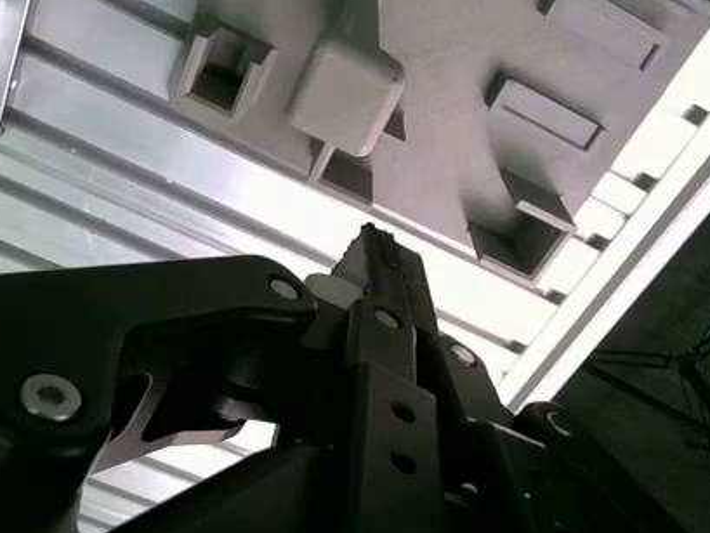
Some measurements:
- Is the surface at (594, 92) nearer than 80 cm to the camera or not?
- yes
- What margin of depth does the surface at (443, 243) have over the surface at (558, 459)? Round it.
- approximately 29 cm
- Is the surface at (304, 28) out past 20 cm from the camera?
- yes
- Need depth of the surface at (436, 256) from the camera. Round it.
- approximately 39 cm
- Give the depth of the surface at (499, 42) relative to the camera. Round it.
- approximately 33 cm
